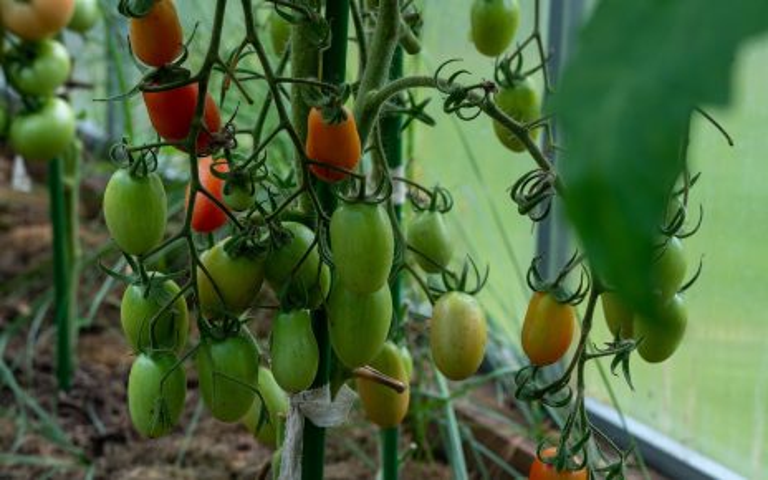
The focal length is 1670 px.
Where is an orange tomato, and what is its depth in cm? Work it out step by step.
Location: (204, 204)
Endpoints: (206, 232), (211, 158)
Size in pixels = sqrt((211 - 206)**2 + (232 - 158)**2) = 74 px
Real size ~ 4.7 cm
Depth = focal length * real size / size in pixels = 1670 * 4.7 / 74 = 106.1 cm
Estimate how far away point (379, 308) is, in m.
1.00
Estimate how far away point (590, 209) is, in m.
0.60
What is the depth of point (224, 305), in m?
0.99
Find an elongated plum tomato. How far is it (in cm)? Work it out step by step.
Location: (229, 374)
Endpoints: (227, 421), (230, 336)
Size in pixels = sqrt((230 - 227)**2 + (421 - 336)**2) = 85 px
Real size ~ 5.0 cm
Depth = focal length * real size / size in pixels = 1670 * 5.0 / 85 = 98.2 cm
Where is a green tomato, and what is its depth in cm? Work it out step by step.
Location: (361, 245)
Endpoints: (358, 204), (366, 292)
Size in pixels = sqrt((366 - 358)**2 + (292 - 204)**2) = 88 px
Real size ~ 5.0 cm
Depth = focal length * real size / size in pixels = 1670 * 5.0 / 88 = 94.9 cm
